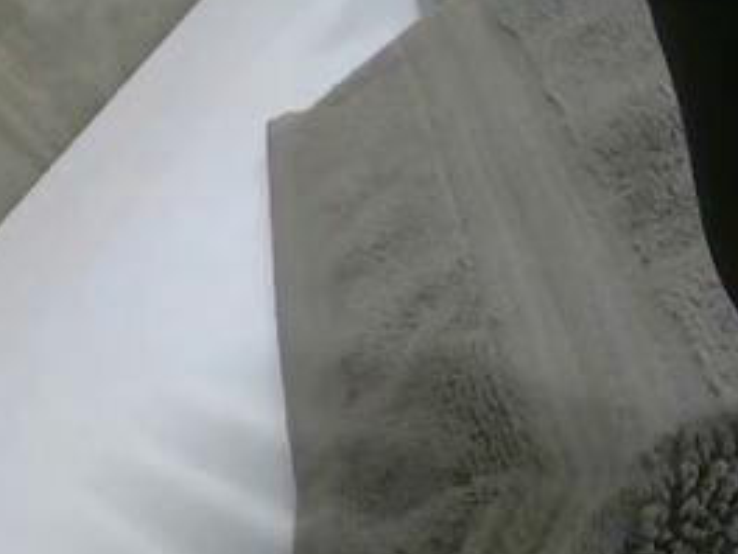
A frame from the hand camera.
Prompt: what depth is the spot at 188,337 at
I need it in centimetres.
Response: 36.9

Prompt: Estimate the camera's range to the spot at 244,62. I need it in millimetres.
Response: 542

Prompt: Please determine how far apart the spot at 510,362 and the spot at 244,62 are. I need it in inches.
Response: 13.3

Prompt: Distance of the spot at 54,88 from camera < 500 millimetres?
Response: no

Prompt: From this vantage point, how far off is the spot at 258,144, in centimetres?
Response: 45.2

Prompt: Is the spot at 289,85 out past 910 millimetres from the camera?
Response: no

